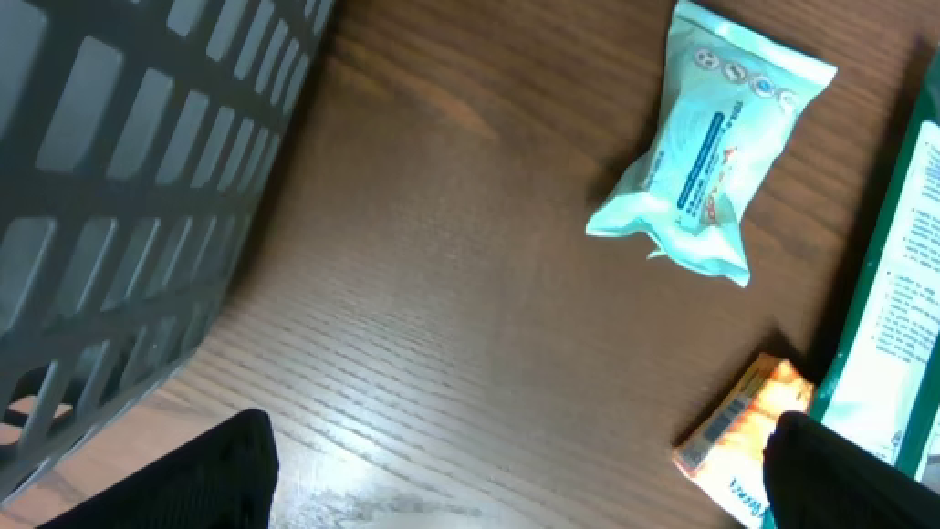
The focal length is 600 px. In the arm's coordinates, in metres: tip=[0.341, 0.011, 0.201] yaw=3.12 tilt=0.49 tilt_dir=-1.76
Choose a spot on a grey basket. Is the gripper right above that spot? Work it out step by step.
Grey basket: at (128, 17)
Spot straight below the gripper: (477, 311)
Error right in the image ≈ -0.074 m
Error up in the image ≈ 0.076 m
Image right, in the arm's axes = (cos(yaw), sin(yaw)) = (cos(3.12), sin(3.12)) = (-1.000, 0.022)
Image up, in the arm's axes = (-sin(yaw), cos(yaw)) = (-0.022, -1.000)
Move = error right × image right + error up × image up = -0.074 × (-1.000, 0.022) + 0.076 × (-0.022, -1.000) = (0.072, -0.078) m
New position = tip + move = (0.341, 0.011) + (0.072, -0.078) = (0.413, -0.067) m
Distance to move = √(0.072² + (-0.078)²) = 0.106 m
Lined up (within 0.02 m)? 0.106 ≥ 0.02, so no
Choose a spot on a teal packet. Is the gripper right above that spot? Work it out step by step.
Teal packet: at (743, 84)
Spot straight below the gripper: (477, 311)
Error right in the image ≈ 0.125 m
Error up in the image ≈ 0.113 m
Image right, in the arm's axes = (cos(yaw), sin(yaw)) = (cos(3.12), sin(3.12)) = (-1.000, 0.022)
Image up, in the arm's axes = (-sin(yaw), cos(yaw)) = (-0.022, -1.000)
Move = error right × image right + error up × image up = 0.125 × (-1.000, 0.022) + 0.113 × (-0.022, -1.000) = (-0.127, -0.110) m
New position = tip + move = (0.341, 0.011) + (-0.127, -0.110) = (0.214, -0.099) m
Distance to move = √((-0.127)² + (-0.110)²) = 0.168 m
Lined up (within 0.02 m)? 0.168 ≥ 0.02, so no
